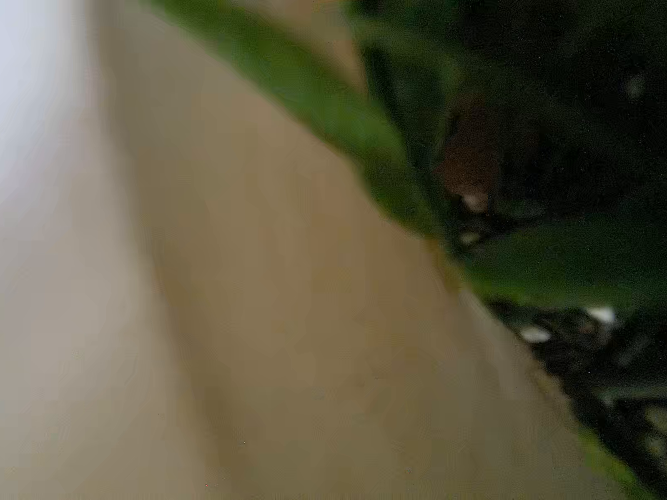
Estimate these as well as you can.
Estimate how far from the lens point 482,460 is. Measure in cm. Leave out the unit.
6.6
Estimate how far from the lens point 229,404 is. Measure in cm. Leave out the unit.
9.5
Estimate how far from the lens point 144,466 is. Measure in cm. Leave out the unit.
8.8
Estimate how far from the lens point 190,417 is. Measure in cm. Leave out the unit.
9.6
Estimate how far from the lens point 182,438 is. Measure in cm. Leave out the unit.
6.8
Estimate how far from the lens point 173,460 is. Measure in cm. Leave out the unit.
6.3
